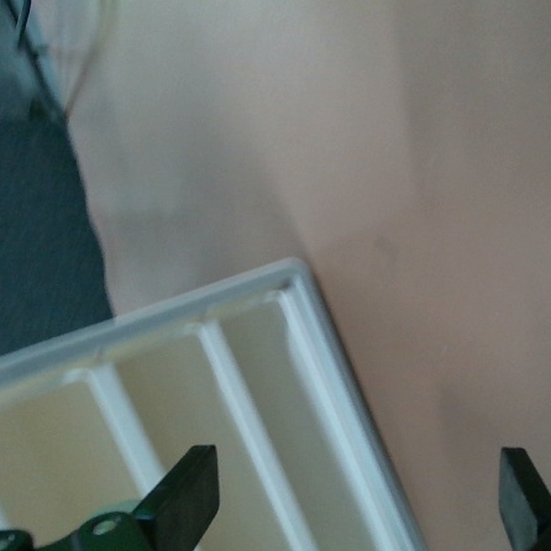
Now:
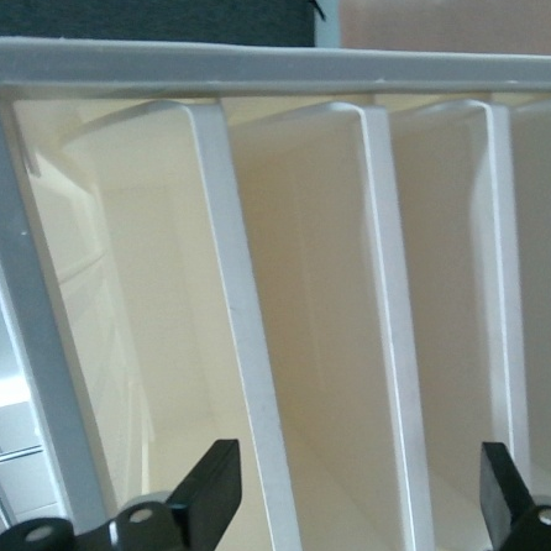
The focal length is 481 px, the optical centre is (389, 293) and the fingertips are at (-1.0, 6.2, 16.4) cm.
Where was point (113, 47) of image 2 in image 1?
out of view
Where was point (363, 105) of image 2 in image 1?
[92, 366]
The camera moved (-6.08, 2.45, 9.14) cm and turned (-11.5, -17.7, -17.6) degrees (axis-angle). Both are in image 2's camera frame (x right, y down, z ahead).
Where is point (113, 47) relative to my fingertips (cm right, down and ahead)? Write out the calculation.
Match in image 1: out of view, so can't triangulate
Estimated depth: about 15.0 cm
Right of the camera: about -8.7 cm
Down from the camera: about -7.8 cm
From the fingertips = (right, down, depth) - fingertips = (-8.7, -7.8, 15.0) - (-1.0, 6.2, 16.4) = (-7.7, -14.0, -1.4) cm
Between the fingers? no
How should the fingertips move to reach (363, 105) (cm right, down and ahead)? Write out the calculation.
Match in image 1: (92, 366)
Lens distortion: small
Without the rotation = (92, 366) rotated by (11.5, 17.7, 17.6) degrees = (273, 206)
Disparity in y = 206 - 105 = 101 px
Pixels from centre = 206 - 293 = -87 px
Depth = (focal length * move down - pixels from centre * move ahead) / disparity = (481 * 2.45 - (-87) * 9.14) / 101 = (1178.45 - (-795.18)) / 101 = 1973.63 / 101 = 19.5 cm
Right of the camera = (x - centre x) * depth / focal length = (363 - 389) * 19.5 / 481 = -1.1 cm
Down from the camera = (y - centre y) * depth / focal length = (105 - 293) * 19.5 / 481 = -7.6 cm
From the fingertips = (right, down, depth) - fingertips = (-1.1, -7.6, 19.5) - (-1.0, 6.2, 16.4) = (-0.1, -13.8, 3.1) cm
Between the fingers? no
